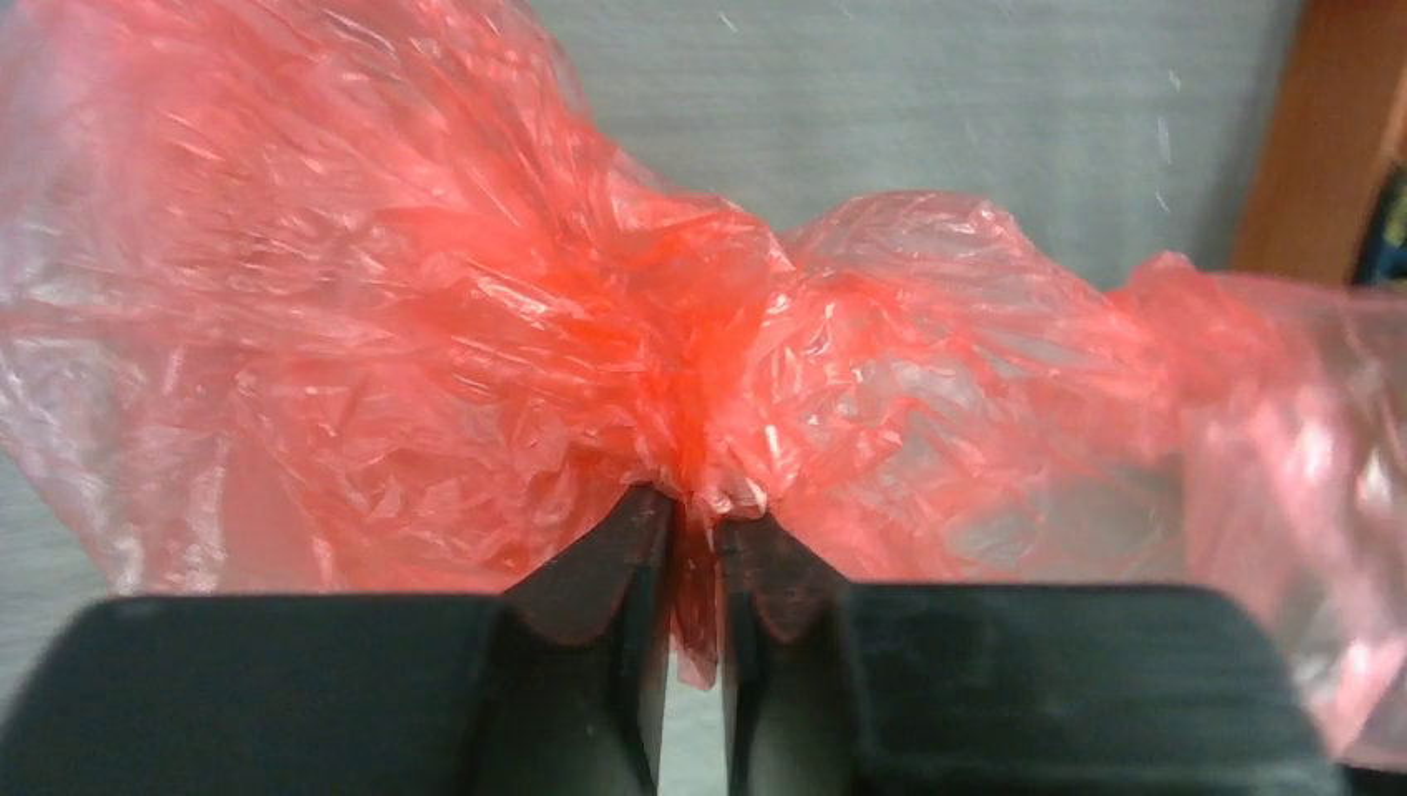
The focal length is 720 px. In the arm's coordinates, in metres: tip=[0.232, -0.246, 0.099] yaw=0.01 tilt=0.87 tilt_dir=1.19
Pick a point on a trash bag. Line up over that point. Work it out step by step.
Trash bag: at (384, 324)
Spot straight below the gripper: (591, 439)
Error right in the picture ≈ -0.058 m
Error up in the picture ≈ 0.035 m
Picture right, in the arm's axes = (cos(yaw), sin(yaw)) = (cos(0.01), sin(0.01)) = (1.000, 0.010)
Picture up, in the arm's axes = (-sin(yaw), cos(yaw)) = (-0.010, 1.000)
Move = error right * picture right + error up * picture up = -0.058 * (1.000, 0.010) + 0.035 * (-0.010, 1.000) = (-0.058, 0.034) m
Target = tip + move = (0.232, -0.246) + (-0.058, 0.034) = (0.174, -0.212) m
Length of the move = sqrt((-0.058)^2 + 0.034^2) = 0.067 m
Lined up to begin with (within 0.02 m)? 0.067 >= 0.02, so no
